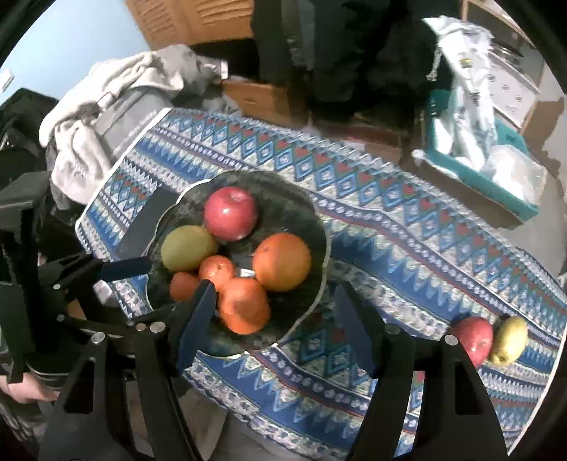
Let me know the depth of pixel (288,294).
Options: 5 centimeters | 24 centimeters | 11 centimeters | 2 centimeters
24 centimeters

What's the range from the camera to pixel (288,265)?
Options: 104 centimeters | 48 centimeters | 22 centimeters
22 centimeters

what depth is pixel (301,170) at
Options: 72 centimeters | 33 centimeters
33 centimeters

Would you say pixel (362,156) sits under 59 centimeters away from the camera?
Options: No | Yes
Yes

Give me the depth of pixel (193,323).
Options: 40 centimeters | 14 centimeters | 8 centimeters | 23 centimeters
8 centimeters

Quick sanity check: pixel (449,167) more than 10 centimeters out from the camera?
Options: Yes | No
Yes

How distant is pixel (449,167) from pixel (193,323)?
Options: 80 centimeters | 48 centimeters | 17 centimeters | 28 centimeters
48 centimeters

